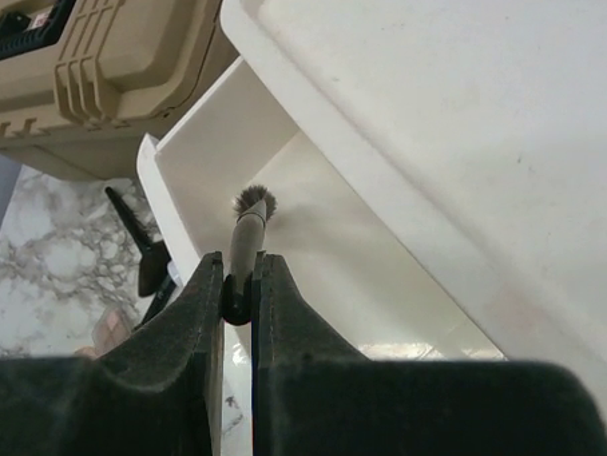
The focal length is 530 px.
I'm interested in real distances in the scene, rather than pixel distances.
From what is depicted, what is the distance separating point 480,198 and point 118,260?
539mm

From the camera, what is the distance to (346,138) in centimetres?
18.8

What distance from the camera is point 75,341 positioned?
61.3cm

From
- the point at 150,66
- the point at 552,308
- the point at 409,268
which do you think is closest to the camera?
the point at 552,308

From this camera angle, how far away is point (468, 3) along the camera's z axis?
0.191 m

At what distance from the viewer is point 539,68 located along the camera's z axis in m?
0.168

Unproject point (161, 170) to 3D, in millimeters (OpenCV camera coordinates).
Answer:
(-77, -31, 278)

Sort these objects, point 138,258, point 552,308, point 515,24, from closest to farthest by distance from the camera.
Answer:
1. point 552,308
2. point 515,24
3. point 138,258

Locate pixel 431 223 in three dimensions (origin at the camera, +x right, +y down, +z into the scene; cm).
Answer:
(3.8, -0.1, 16.1)

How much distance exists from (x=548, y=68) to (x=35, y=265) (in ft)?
2.353

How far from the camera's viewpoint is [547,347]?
13.4cm

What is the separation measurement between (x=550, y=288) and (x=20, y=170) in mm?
886

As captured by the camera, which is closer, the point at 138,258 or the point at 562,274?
the point at 562,274

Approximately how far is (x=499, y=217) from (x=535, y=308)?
0.104ft

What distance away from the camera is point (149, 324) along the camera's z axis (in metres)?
0.094

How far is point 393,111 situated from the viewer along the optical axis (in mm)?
192

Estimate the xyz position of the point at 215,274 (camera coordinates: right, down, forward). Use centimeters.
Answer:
(-2.1, 1.1, 12.5)

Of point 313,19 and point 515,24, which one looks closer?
point 515,24

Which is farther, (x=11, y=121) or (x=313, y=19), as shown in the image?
(x=11, y=121)

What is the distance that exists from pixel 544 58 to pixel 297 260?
16.1cm

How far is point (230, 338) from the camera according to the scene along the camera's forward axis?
0.213 metres

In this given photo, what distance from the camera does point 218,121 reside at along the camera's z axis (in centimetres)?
28.6

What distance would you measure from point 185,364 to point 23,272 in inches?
29.57
